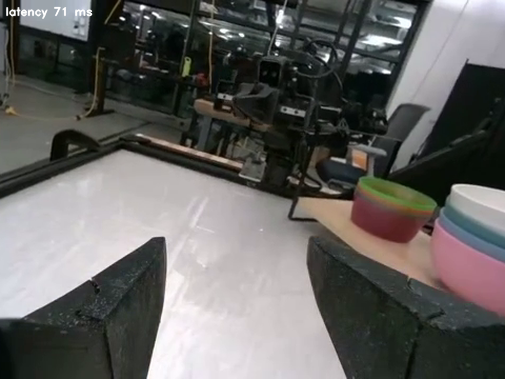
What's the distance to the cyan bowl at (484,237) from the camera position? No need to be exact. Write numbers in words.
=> Thirty-six centimetres.
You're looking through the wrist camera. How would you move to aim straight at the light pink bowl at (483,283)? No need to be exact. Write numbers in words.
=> Twenty-nine centimetres right and sixteen centimetres down.
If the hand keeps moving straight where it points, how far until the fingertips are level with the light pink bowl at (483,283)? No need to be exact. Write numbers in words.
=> Twenty-two centimetres.
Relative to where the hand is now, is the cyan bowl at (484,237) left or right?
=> Right.
